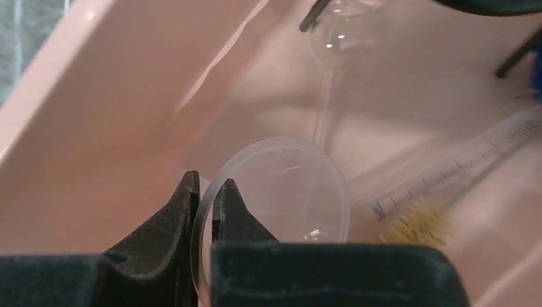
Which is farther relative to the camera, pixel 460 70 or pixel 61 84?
pixel 460 70

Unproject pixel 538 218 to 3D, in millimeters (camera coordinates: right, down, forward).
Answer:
(135, 33, 220)

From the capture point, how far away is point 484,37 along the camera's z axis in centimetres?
23.2

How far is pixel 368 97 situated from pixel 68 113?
17.0 centimetres

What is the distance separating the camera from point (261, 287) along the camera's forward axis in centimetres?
3.3

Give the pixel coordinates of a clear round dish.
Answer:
(283,194)

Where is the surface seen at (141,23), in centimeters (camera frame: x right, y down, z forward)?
(-4.4, -4.4, 12.9)

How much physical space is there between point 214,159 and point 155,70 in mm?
103

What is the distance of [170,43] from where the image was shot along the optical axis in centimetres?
15.7

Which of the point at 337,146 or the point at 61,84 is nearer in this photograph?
the point at 61,84

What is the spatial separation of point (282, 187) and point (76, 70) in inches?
3.22

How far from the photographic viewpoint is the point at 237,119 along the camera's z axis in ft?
0.83

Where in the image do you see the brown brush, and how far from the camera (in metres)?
[413, 222], 0.245 metres

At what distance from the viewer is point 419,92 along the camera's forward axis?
24.0 centimetres

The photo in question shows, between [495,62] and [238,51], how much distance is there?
0.14 m

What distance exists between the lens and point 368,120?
24.5cm

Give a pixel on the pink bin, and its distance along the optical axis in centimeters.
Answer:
[61, 55], 11.3 centimeters

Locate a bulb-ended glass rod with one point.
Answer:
(334, 41)

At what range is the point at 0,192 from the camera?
0.13 metres

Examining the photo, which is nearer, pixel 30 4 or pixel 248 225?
pixel 248 225

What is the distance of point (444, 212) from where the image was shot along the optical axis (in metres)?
0.24
